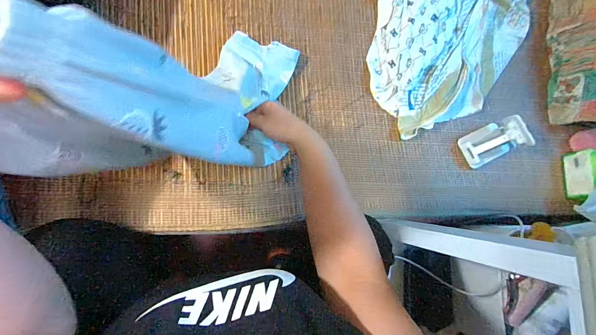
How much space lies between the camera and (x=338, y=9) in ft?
1.972

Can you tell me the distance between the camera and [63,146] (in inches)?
8.30

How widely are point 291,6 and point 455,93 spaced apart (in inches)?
14.57

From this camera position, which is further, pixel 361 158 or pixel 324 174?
pixel 361 158

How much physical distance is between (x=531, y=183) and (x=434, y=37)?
0.345 m

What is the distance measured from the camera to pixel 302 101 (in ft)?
1.849

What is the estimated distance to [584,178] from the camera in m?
0.609

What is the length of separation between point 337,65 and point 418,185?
0.276 meters

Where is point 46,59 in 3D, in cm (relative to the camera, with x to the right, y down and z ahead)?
(-11.1, -4.8, 13.0)

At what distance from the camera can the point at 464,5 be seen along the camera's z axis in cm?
64.7

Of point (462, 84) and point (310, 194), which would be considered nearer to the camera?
point (310, 194)

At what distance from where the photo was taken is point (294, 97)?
0.561m

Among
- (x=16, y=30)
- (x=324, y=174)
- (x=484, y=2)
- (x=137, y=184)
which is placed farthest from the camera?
(x=484, y=2)

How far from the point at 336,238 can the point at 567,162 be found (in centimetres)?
58.1

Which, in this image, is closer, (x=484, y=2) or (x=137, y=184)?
(x=137, y=184)

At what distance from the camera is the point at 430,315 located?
61.5cm

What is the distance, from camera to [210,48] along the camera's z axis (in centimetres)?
53.7

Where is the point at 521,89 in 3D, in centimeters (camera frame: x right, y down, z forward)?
(48.3, -16.9, 66.4)

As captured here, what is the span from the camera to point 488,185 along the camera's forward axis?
60.0cm

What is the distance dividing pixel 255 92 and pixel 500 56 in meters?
0.556

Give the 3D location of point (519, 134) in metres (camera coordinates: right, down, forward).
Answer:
(0.404, -0.060, 0.563)

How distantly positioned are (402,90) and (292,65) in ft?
0.711

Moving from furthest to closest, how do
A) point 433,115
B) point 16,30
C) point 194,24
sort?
point 433,115 → point 194,24 → point 16,30
